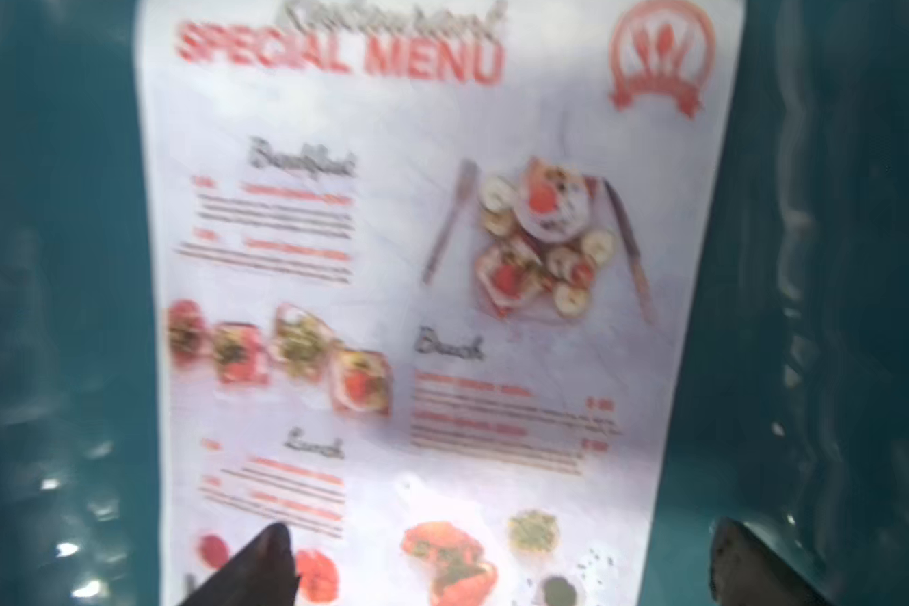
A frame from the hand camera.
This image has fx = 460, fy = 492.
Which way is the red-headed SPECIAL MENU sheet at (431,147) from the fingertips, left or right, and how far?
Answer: 0.6 in left
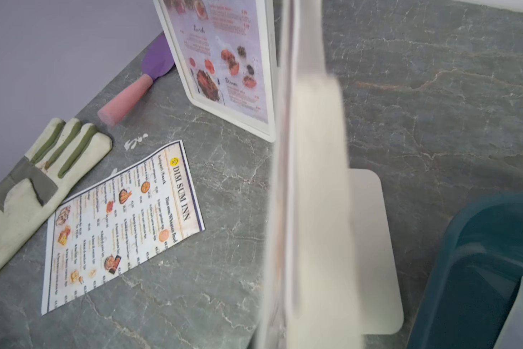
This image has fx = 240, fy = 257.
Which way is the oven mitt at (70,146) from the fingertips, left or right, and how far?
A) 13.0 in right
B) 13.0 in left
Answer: B) 13.0 in left
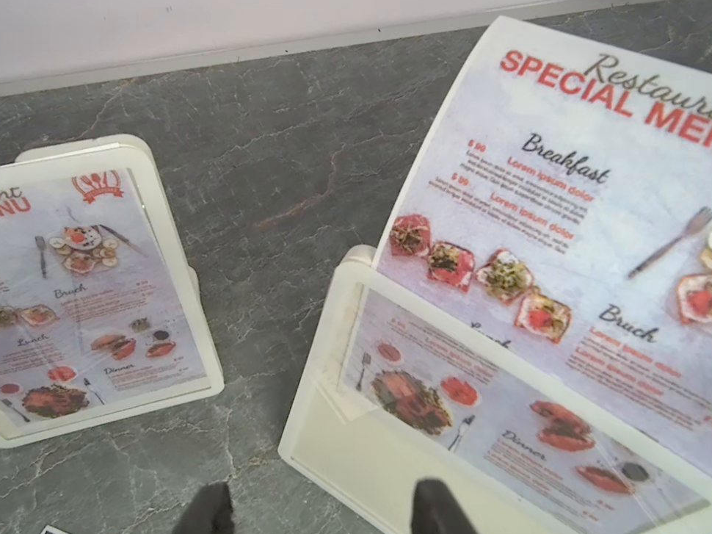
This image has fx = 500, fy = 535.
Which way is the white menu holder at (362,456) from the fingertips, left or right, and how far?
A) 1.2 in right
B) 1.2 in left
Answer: A) 1.2 in right
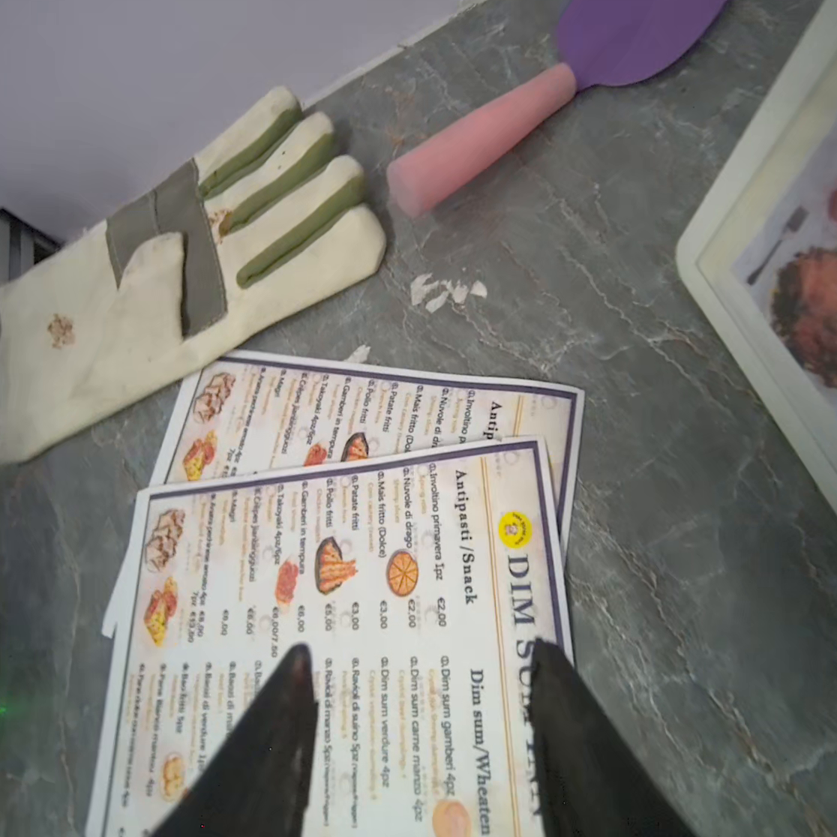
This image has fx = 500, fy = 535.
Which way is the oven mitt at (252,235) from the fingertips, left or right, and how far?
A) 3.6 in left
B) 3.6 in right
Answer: A) 3.6 in left
